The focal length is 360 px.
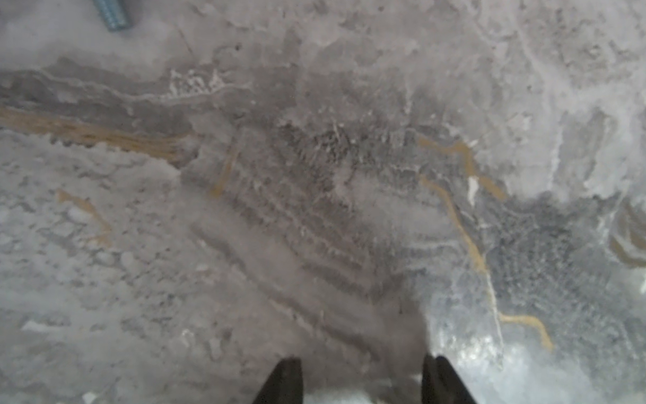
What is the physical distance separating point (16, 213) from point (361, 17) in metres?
0.090

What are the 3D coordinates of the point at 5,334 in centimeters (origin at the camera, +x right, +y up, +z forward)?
(-7.6, -2.9, 9.9)

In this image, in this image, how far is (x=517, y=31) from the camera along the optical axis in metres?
0.079

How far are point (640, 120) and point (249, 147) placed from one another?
0.332 feet

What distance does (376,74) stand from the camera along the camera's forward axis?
8.2 centimetres

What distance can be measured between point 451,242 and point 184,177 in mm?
68

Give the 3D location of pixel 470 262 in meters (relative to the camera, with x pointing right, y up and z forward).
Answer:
(0.040, -0.015, 0.094)

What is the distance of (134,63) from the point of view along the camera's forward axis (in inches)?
3.25

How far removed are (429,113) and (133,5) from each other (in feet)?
0.231

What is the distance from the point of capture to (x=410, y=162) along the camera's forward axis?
87 mm

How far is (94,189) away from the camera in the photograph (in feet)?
0.294

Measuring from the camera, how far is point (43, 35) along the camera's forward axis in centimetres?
8.2

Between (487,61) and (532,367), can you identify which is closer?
(487,61)

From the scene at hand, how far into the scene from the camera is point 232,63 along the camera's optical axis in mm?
82

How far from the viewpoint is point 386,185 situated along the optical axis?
0.291 feet

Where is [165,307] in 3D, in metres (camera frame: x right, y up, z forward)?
(-0.039, -0.024, 0.097)

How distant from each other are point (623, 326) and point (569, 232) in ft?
0.111

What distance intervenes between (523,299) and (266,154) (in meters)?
0.078

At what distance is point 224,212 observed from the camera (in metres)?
0.091
